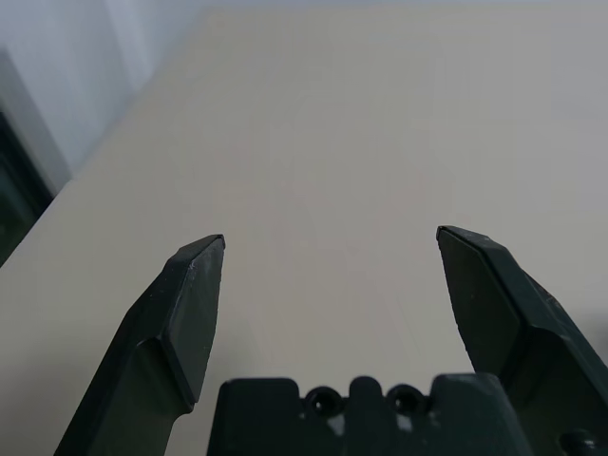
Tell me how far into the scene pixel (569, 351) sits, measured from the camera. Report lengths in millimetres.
Roughly 72 millimetres.
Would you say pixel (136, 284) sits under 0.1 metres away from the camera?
no
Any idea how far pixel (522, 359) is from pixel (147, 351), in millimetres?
About 81 millimetres.
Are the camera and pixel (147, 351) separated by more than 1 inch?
yes
